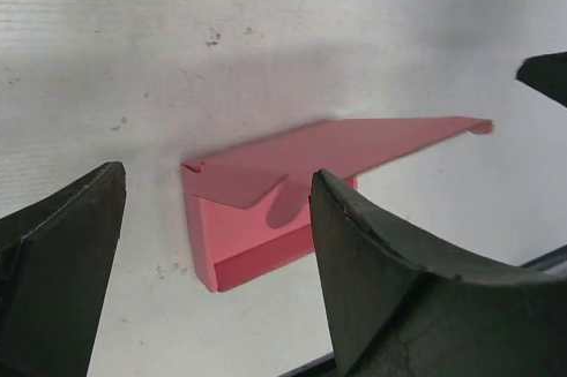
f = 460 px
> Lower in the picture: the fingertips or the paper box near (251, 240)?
the paper box near (251, 240)
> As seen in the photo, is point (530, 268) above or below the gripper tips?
below
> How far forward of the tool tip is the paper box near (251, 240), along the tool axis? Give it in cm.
6.0 centimetres
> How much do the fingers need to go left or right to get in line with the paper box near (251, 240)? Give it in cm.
1.9 centimetres to the right
